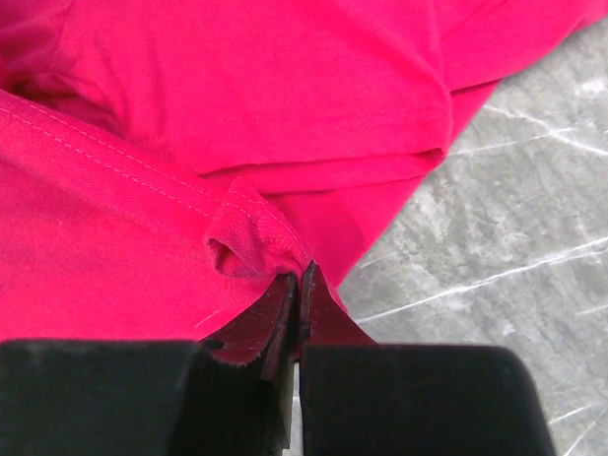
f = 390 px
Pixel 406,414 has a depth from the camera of 1.2 inches.
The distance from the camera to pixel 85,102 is 6.6 inches.
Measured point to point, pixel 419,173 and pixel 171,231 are 4.7 inches apart.
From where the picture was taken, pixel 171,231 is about 6.1 inches away.
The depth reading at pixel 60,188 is 5.9 inches.
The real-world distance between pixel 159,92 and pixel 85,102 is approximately 1.3 inches.
